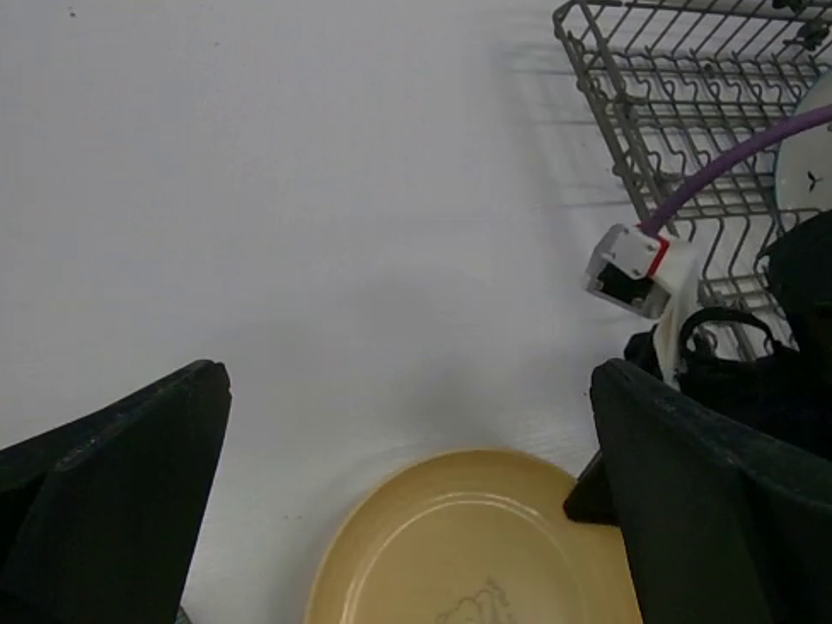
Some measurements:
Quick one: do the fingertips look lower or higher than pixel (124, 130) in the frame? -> Lower
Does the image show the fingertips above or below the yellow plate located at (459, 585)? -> Above
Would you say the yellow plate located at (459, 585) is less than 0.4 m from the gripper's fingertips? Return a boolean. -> True
